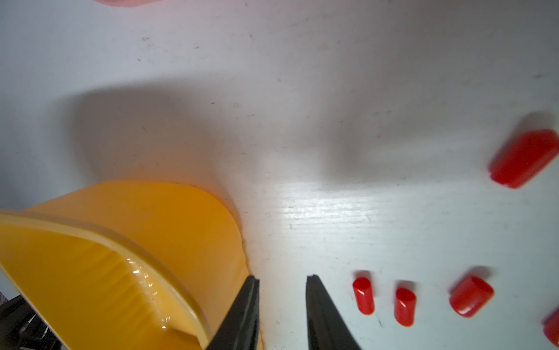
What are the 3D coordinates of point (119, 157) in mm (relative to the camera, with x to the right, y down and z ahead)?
(-127, -12, 156)

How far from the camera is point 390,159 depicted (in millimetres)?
101

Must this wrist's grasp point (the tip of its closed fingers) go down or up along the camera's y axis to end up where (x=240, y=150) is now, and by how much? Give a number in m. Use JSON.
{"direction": "up", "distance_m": 0.064}

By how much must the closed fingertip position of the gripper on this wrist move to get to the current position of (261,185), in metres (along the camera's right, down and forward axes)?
(-0.012, -0.044, 0.034)

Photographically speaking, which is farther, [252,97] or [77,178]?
[77,178]

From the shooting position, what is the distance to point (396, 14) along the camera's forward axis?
0.079 meters

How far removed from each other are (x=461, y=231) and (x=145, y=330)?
312mm

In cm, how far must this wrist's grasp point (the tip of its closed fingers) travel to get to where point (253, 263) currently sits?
7.1

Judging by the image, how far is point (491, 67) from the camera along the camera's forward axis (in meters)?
0.077

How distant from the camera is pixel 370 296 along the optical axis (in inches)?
5.23

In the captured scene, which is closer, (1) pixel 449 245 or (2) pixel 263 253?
(1) pixel 449 245

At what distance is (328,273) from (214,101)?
0.133m

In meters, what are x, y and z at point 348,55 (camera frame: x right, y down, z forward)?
(0.032, -0.050, 0.089)

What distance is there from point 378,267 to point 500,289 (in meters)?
0.064

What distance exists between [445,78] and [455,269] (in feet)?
0.330

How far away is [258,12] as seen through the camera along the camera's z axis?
3.61 inches

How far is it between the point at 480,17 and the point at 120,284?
0.309 m

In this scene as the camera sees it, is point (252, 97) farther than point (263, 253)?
No

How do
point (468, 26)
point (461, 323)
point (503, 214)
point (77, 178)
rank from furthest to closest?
point (77, 178) → point (461, 323) → point (503, 214) → point (468, 26)

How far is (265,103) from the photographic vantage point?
4.22 inches

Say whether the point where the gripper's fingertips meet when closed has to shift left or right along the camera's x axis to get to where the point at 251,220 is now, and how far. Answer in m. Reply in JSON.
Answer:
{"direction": "left", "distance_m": 0.021}

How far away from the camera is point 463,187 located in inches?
3.81

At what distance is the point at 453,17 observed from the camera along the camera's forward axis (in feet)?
0.246

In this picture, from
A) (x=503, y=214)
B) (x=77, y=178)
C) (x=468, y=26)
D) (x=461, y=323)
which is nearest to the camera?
(x=468, y=26)

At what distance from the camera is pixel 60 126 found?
0.161 meters

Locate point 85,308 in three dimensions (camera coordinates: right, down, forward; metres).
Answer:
(-0.169, 0.110, 0.171)

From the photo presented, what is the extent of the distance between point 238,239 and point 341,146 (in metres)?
0.096
